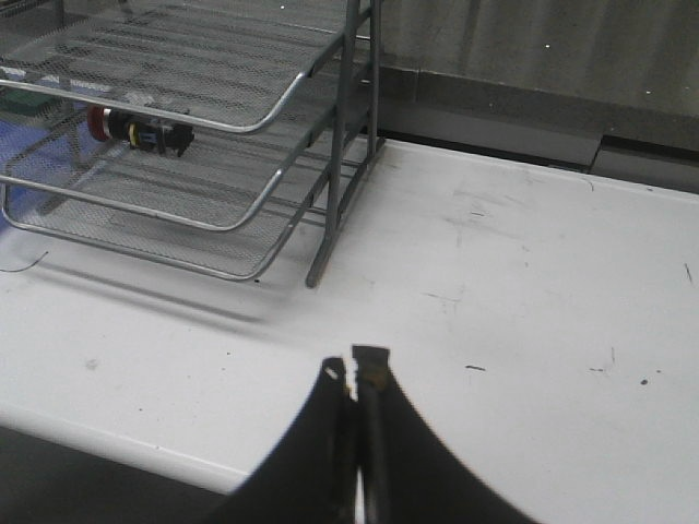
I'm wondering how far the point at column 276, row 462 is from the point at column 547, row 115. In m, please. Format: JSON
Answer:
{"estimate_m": 0.621}
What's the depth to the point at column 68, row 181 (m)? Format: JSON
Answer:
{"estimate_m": 0.534}
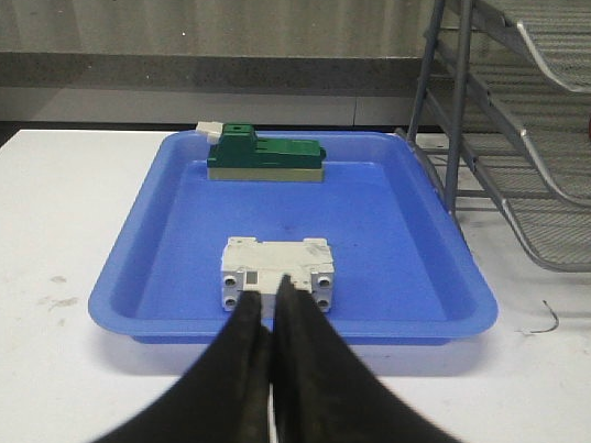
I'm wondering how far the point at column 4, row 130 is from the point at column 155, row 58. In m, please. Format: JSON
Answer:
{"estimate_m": 0.219}
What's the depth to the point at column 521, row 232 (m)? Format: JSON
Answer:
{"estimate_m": 0.378}
